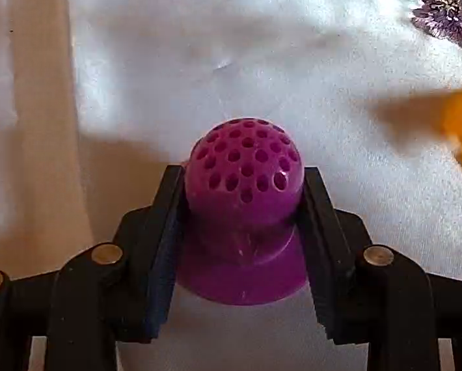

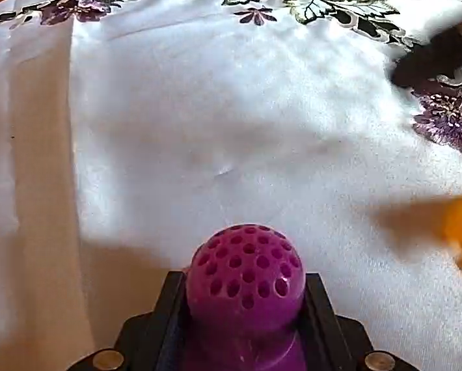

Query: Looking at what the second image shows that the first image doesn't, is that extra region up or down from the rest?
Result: up
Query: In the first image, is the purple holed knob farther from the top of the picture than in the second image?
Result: no
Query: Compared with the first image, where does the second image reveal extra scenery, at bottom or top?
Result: top
